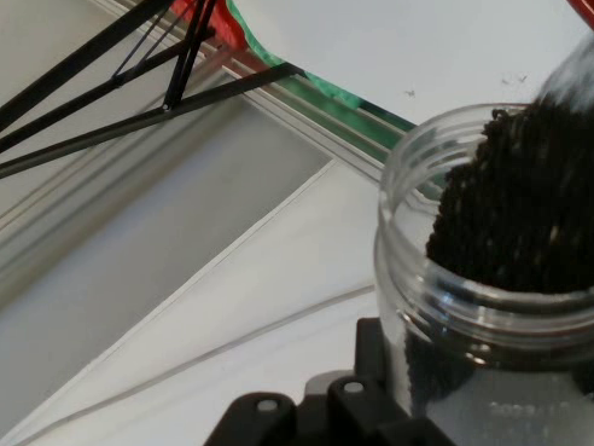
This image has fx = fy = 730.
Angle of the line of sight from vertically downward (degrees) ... 82
